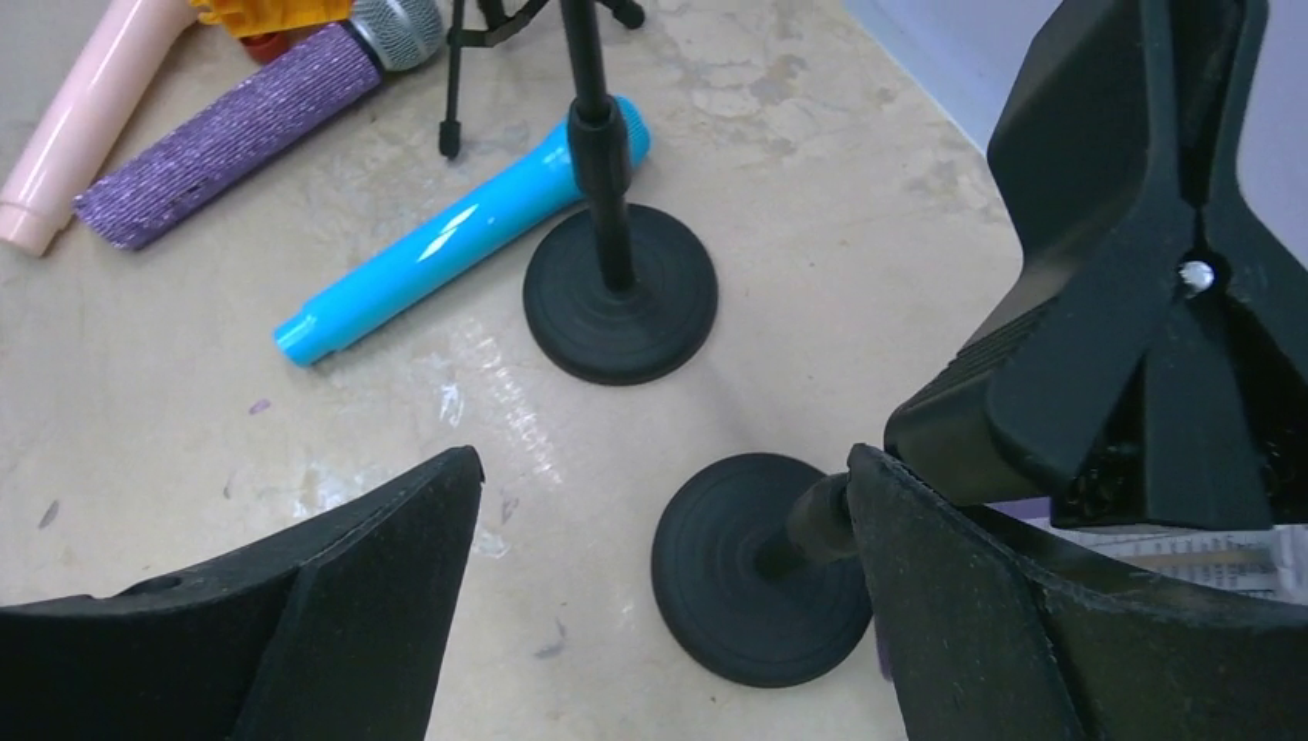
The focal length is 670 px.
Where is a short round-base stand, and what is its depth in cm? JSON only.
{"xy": [765, 625], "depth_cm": 30.8}
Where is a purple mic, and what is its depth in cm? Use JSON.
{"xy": [138, 201], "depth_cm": 37.3}
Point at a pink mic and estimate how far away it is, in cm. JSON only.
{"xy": [97, 96], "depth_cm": 40.0}
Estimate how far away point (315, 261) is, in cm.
39.4
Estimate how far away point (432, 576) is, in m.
0.119
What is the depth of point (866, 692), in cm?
31.3
